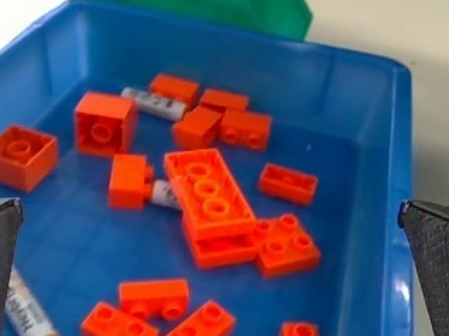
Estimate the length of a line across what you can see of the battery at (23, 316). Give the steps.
Actual size ~ 1.4 cm
Edges: (12, 324), (40, 306)
Size in the image = sqrt((40 - 12)**2 + (324 - 306)**2) = 33 px
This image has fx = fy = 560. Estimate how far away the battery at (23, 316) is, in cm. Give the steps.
Depth = focal length * actual size / size in the image = 560 * 1.4 / 33 = 23.8 cm
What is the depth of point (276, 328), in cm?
24.6
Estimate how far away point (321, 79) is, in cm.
35.5
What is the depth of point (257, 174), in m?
0.332
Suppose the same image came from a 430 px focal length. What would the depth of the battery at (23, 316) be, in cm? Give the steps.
Depth = focal length * actual size / size in the image = 430 * 1.4 / 33 = 18.2 cm
